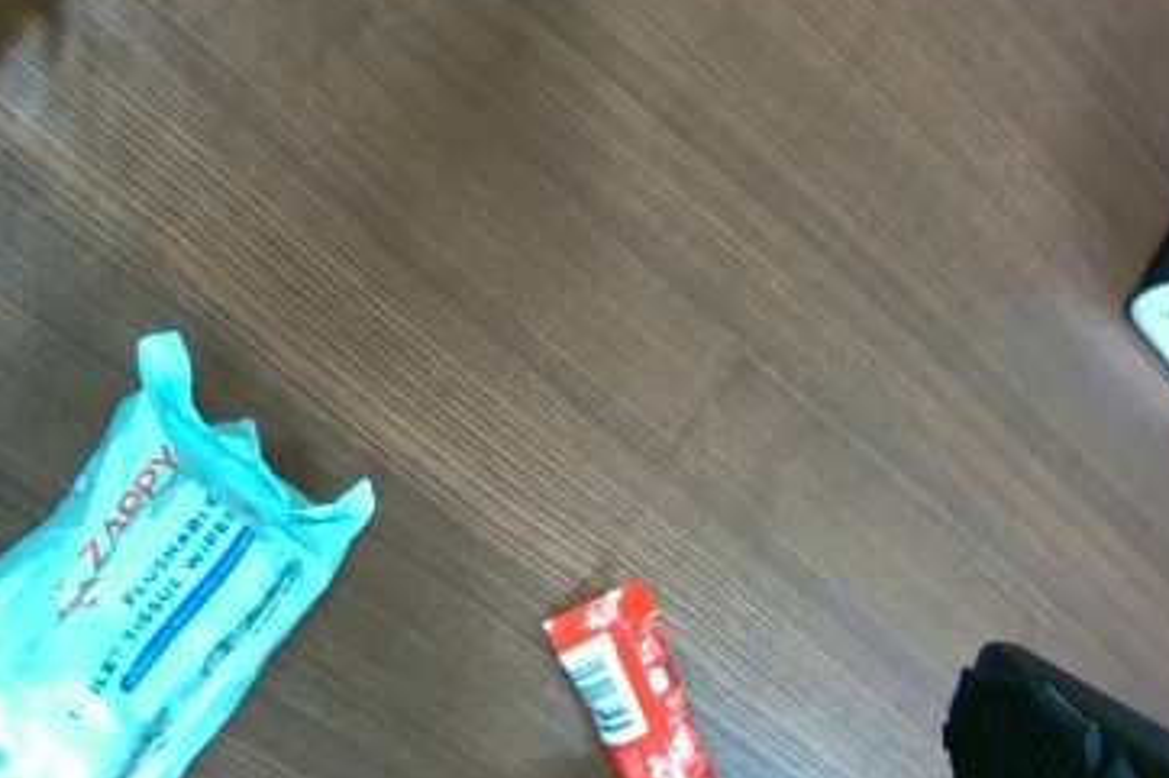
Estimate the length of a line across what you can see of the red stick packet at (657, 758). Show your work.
True size ≈ 2.8 cm
Endpoints: (618, 774), (699, 742)
Apparent size = √((699 − 618)² + (774 − 742)²) = 87 px
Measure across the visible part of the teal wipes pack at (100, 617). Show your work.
True size ≈ 6.7 cm
Endpoints: (10, 552), (230, 711)
Apparent size = √((230 − 10)² + (711 − 552)²) = 271 px
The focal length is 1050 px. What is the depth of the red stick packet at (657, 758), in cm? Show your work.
Distance from the camera = focal length × true size / apparent size = 1050 × 2.8 / 87 = 33.8 cm
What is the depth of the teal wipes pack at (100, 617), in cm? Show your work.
Distance from the camera = focal length × true size / apparent size = 1050 × 6.7 / 271 = 26.0 cm
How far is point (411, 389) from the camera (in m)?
0.309
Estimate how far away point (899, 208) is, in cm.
37.6
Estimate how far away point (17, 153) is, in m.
0.273
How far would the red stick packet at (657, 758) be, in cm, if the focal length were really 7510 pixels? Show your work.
Distance from the camera = focal length × true size / apparent size = 7510 × 2.8 / 87 = 241.7 cm
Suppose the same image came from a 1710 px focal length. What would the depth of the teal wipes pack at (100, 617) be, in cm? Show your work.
Distance from the camera = focal length × true size / apparent size = 1710 × 6.7 / 271 = 42.3 cm
